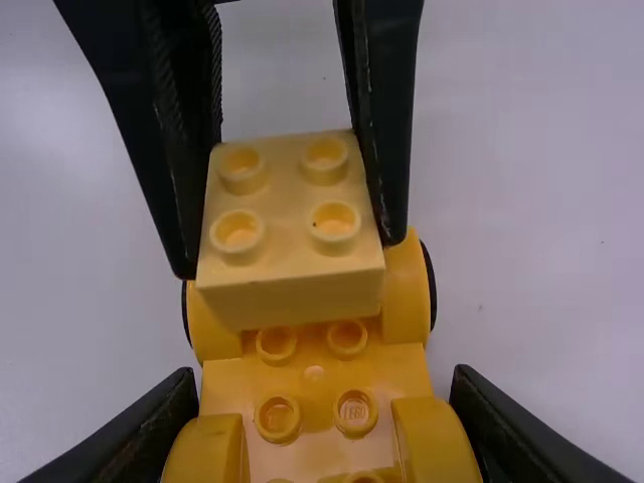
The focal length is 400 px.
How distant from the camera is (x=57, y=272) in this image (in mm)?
134

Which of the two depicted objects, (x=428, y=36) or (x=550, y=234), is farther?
(x=428, y=36)

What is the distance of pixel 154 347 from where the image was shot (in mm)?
117

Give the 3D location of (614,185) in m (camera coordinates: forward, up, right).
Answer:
(0.143, 0.022, 0.106)

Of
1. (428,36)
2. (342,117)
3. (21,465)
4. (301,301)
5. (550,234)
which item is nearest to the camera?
(301,301)

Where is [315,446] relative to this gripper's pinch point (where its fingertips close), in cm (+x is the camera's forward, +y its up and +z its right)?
(-1.3, -0.7, -0.2)

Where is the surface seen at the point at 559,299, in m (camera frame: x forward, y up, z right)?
(0.118, -0.016, 0.072)

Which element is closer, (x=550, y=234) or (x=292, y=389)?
(x=292, y=389)

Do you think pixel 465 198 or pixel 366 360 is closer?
pixel 366 360

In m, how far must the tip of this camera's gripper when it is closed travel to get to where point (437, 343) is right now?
0.037

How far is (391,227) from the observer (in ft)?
0.233

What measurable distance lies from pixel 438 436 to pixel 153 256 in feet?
0.348

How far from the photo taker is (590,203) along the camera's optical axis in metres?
0.138

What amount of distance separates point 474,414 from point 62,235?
0.477 ft

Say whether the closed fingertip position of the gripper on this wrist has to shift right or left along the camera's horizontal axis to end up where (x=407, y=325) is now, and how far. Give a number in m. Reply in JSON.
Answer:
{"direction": "right", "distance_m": 0.019}

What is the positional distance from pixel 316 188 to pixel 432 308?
4.5 centimetres

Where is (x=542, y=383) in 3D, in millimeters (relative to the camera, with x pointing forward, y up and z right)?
(105, -37, 59)

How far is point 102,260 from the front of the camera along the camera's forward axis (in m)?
0.136

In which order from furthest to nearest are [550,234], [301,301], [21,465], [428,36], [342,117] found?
[428,36] → [342,117] → [550,234] → [21,465] → [301,301]

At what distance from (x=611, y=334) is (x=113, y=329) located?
14.7 centimetres

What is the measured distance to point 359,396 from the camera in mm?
86

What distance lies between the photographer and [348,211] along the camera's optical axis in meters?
0.072

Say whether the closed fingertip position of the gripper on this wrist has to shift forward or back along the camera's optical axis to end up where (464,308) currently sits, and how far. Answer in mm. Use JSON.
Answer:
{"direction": "forward", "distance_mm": 24}

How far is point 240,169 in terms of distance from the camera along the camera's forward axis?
8.2 cm

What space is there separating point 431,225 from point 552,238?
0.132 ft

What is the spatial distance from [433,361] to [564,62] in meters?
0.166

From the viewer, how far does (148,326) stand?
0.121m
